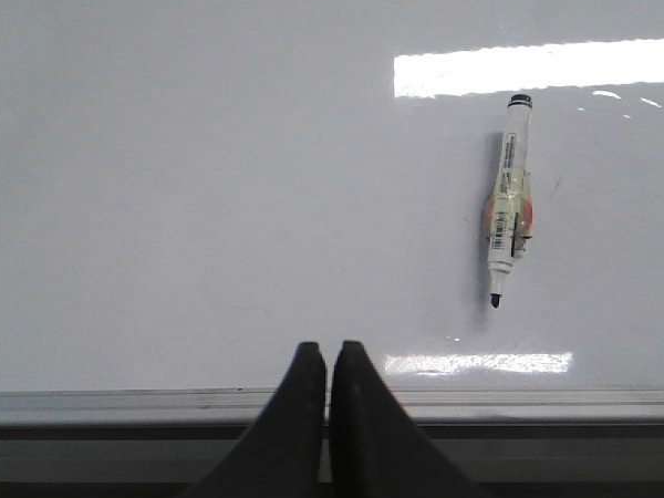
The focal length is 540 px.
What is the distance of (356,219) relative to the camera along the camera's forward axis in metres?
0.356

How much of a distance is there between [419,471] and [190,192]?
1.045 feet

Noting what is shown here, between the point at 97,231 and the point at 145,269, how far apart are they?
4.3 cm

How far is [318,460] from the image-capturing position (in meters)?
0.073

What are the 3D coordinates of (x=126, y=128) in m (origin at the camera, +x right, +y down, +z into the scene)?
(-0.143, -0.084, 0.379)

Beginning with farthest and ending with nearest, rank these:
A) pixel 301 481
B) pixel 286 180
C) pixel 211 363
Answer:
pixel 286 180
pixel 211 363
pixel 301 481

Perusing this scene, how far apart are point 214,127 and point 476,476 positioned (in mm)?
289

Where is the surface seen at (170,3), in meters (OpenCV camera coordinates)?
(-0.121, -0.184, 0.405)

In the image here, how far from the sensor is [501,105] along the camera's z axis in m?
0.375

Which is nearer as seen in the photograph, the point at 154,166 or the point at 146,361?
the point at 146,361

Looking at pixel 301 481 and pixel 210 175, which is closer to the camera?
pixel 301 481

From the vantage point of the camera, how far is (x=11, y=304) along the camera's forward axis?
347mm

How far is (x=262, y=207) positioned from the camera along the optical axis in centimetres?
36.0

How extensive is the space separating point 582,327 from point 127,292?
0.281 metres

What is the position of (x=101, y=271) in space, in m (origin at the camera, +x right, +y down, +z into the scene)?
(-0.148, 0.014, 0.351)

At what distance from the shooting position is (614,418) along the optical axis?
12.55 inches

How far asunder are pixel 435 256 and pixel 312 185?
9.3 centimetres

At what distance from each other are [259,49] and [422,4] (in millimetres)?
124

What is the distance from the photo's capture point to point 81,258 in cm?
35.4

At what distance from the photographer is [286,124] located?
376 millimetres

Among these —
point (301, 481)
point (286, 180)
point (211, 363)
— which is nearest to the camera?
point (301, 481)

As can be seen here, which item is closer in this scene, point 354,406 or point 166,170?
point 354,406

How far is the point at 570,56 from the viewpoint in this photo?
1.258 ft
